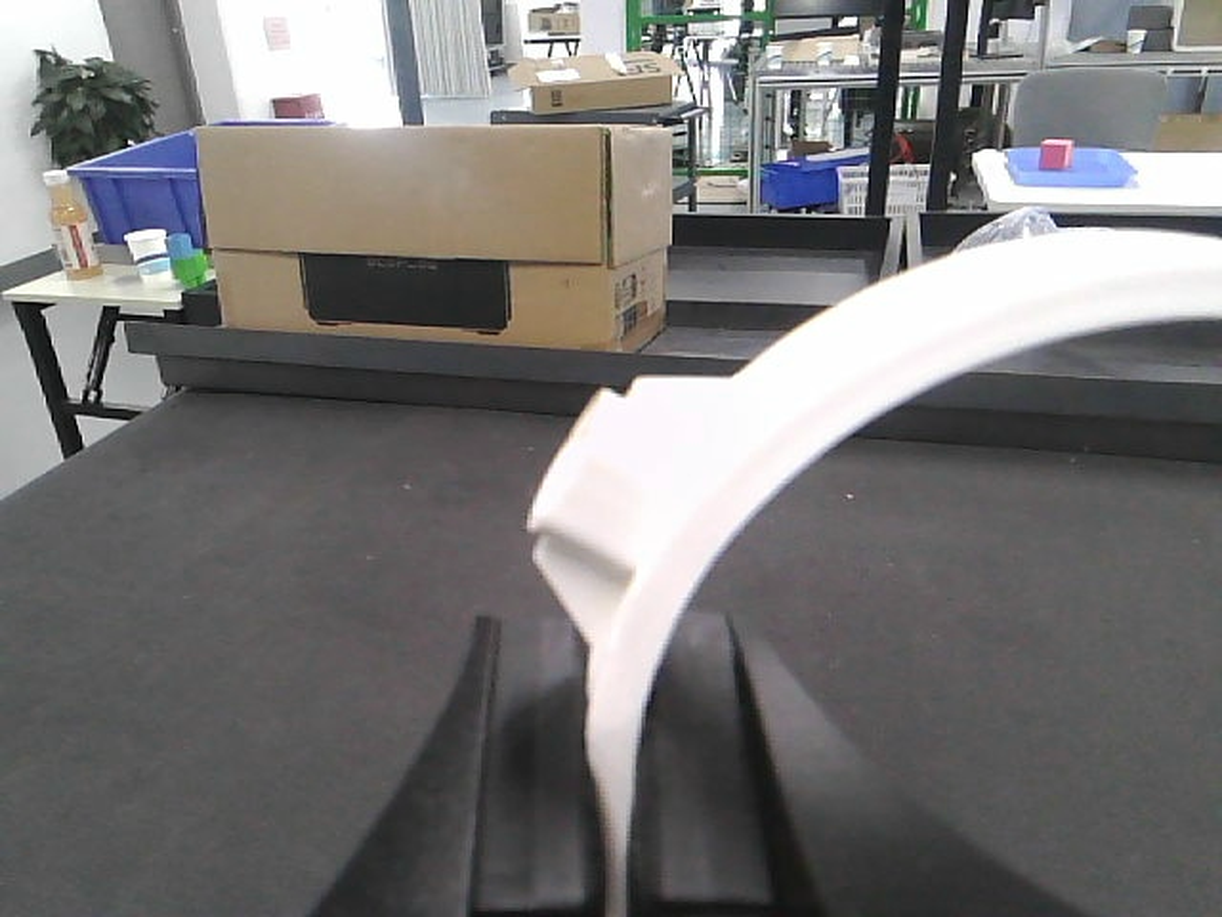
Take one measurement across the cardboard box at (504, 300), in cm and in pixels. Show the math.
Real size ≈ 49.8 cm
Endpoints: (220, 300), (663, 300)
Size in pixels = 663 - 220 = 443 px
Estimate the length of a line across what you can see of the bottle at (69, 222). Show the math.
Real size ≈ 18.3 cm
Endpoints: (55, 171), (84, 277)
Size in pixels = √((84 - 55)² + (277 - 171)²) = 110 px
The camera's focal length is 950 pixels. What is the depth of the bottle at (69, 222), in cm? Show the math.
Distance from the camera = focal length × real size / size in pixels = 950 × 18.3 / 110 = 158.0 cm
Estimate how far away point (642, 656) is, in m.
0.088
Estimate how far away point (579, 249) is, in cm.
93.0
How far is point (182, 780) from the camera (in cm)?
56.9
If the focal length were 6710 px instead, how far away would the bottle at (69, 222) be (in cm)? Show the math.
Distance from the camera = focal length × real size / size in pixels = 6710 × 18.3 / 110 = 1116.3 cm
